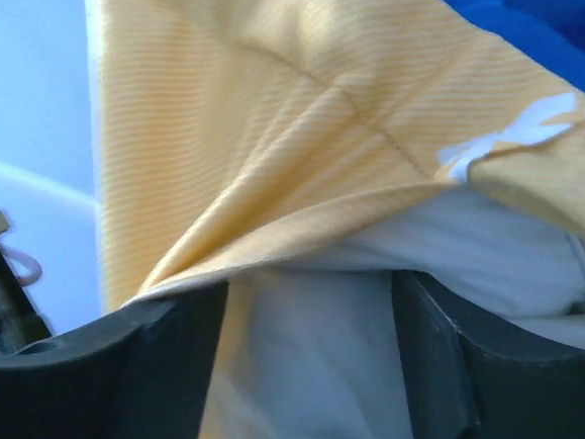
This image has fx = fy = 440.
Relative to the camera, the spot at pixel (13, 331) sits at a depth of 6 inches.
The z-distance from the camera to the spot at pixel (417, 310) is 4 inches.
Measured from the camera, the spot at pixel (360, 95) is 5 inches away.
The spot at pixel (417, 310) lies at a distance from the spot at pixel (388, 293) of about 1 inch.
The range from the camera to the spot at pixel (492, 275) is 4 inches.
